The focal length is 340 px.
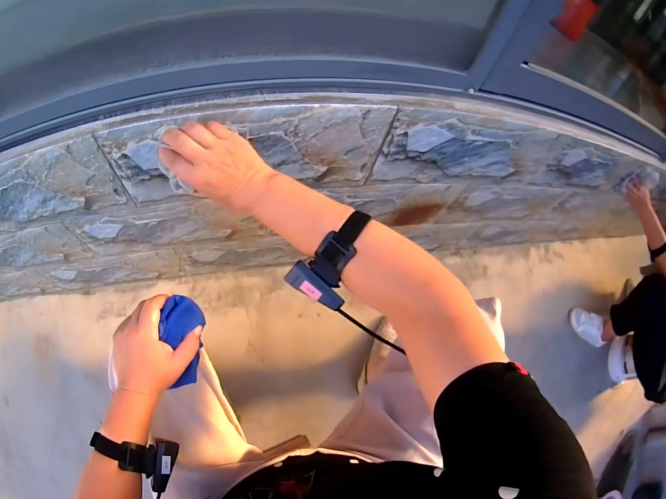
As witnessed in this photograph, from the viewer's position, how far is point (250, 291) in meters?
0.899

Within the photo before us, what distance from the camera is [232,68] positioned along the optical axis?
0.350 m

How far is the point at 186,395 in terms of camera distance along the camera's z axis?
1.305 feet

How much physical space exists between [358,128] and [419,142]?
0.113 m

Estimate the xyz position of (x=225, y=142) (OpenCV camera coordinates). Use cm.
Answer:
(-11.8, -12.5, 36.4)

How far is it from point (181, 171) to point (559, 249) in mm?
1408

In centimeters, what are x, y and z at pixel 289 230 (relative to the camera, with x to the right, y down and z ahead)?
(-4.8, -2.1, 37.7)

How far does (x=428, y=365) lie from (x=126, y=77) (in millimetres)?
448

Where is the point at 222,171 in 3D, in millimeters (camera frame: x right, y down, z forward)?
(-121, -90, 362)

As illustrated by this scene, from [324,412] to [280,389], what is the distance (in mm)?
133

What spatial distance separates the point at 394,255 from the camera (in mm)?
345

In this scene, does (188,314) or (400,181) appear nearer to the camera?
(188,314)

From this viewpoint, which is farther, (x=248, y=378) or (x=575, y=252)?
(x=575, y=252)

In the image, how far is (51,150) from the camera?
32.5 cm

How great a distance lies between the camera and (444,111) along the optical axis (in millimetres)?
449

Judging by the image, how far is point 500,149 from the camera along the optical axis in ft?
1.808

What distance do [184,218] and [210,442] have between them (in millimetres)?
394

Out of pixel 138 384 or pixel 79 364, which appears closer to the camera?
pixel 138 384

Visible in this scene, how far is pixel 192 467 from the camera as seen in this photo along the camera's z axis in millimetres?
355

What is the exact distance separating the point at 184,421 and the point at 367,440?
28.0 centimetres

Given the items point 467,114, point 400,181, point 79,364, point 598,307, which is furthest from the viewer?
point 598,307

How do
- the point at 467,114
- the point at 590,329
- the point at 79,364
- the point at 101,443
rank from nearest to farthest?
the point at 101,443, the point at 467,114, the point at 79,364, the point at 590,329

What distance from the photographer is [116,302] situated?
0.808m
